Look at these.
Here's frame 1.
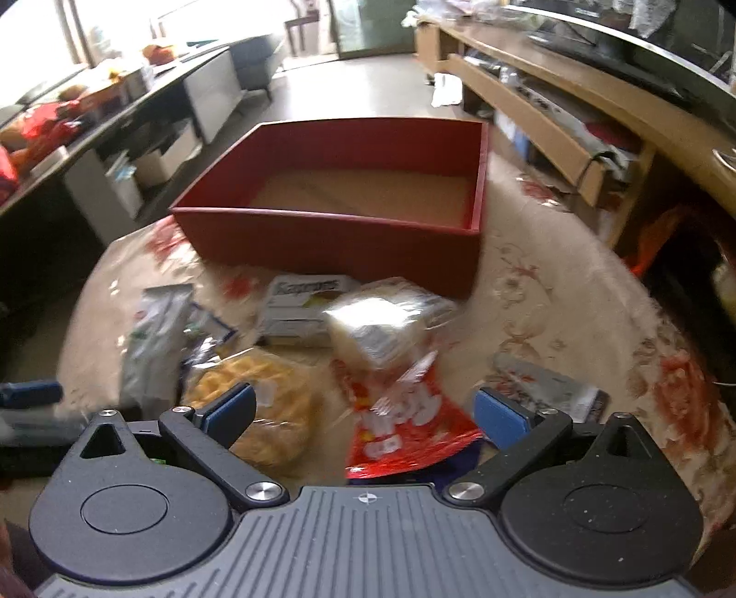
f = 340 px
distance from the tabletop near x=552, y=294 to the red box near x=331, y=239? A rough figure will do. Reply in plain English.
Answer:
I get 0.18 meters.
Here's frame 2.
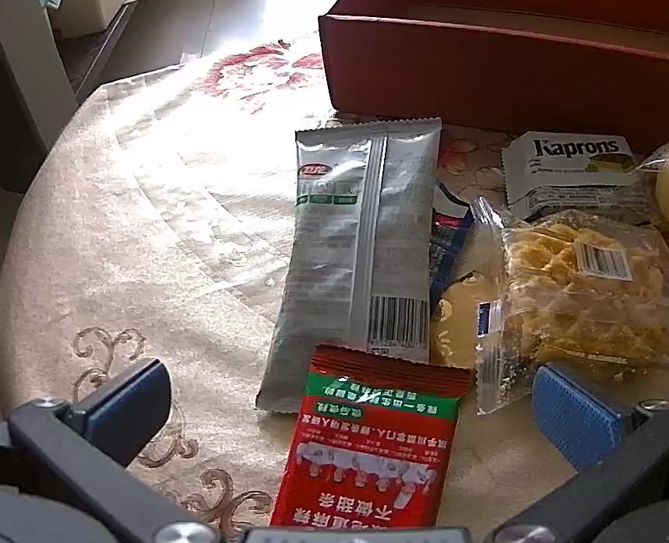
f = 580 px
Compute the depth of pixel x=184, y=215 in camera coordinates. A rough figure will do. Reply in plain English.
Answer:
Depth: 0.31 meters.
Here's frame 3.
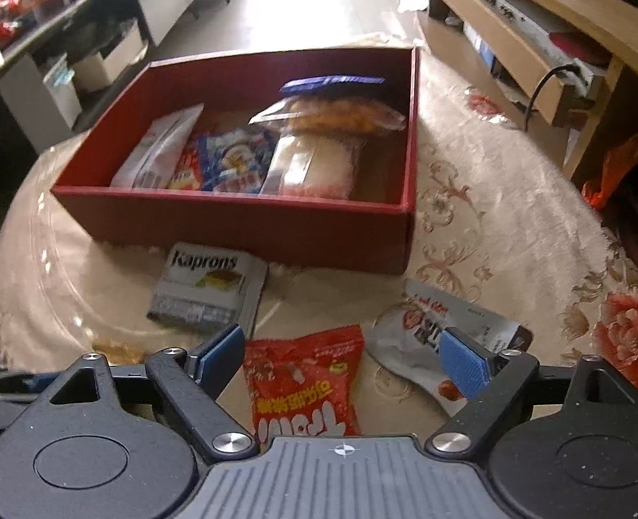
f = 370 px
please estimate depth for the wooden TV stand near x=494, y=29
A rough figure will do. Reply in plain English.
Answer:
Depth: 0.39 meters.
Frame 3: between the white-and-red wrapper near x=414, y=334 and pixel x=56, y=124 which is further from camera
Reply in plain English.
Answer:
Pixel x=56, y=124 is the more distant one.
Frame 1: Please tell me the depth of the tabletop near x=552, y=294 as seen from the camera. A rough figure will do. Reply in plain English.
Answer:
Maybe 0.24 meters.
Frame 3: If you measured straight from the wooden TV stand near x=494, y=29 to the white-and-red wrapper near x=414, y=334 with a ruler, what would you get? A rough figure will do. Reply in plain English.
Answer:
My estimate is 0.44 meters.
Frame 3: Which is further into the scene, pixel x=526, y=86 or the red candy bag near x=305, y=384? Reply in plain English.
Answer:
I'd go with pixel x=526, y=86.
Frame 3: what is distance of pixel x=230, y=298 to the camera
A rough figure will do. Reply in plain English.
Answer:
Approximately 0.23 meters.
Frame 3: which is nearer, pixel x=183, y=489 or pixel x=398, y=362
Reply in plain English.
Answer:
pixel x=183, y=489
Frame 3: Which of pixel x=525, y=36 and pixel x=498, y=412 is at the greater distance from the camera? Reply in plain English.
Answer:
Pixel x=525, y=36.
